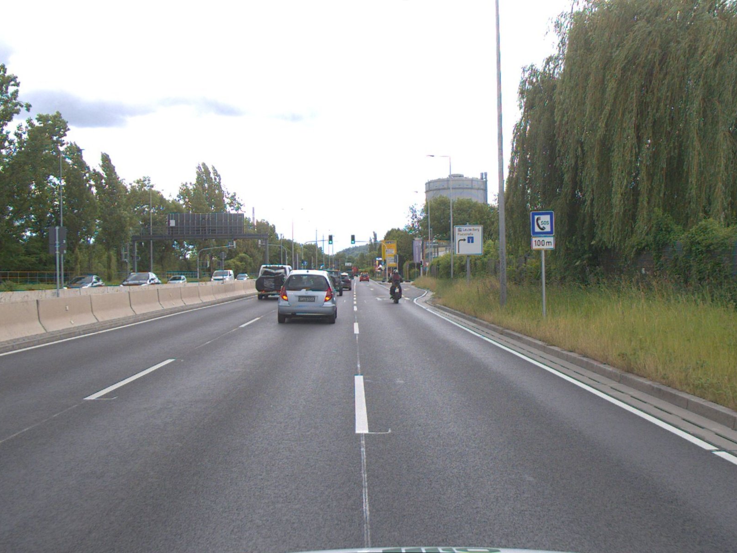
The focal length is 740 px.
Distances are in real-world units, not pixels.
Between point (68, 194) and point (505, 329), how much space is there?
6285cm

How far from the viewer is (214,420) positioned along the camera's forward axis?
26.0 feet

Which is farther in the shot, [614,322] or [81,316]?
[81,316]

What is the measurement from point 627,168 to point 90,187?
61.9 m

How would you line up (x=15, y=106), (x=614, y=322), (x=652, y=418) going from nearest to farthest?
(x=652, y=418), (x=614, y=322), (x=15, y=106)

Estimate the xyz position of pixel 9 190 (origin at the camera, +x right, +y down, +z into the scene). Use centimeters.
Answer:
(-3020, -689, 6412)

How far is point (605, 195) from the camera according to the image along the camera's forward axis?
23.4 meters

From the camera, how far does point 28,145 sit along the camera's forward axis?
6755 cm

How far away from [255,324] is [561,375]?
1261 centimetres

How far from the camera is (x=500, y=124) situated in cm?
2267

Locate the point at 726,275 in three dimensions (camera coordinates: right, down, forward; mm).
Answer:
(8256, -19, 16813)

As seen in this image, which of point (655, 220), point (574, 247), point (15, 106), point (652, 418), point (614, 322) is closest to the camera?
point (652, 418)

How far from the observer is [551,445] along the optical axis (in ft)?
22.0

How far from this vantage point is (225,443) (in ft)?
22.5

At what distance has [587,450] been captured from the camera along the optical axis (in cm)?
655

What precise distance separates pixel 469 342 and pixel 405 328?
4467 millimetres

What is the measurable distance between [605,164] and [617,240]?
7.70ft

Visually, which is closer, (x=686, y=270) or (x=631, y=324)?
(x=631, y=324)

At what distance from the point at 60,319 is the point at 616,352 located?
43.8 feet

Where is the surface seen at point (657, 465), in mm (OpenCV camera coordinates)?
(2389, 1485, 6054)

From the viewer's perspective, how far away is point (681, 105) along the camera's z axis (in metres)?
22.1

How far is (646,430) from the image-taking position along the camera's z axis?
7381 mm

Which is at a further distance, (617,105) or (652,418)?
(617,105)
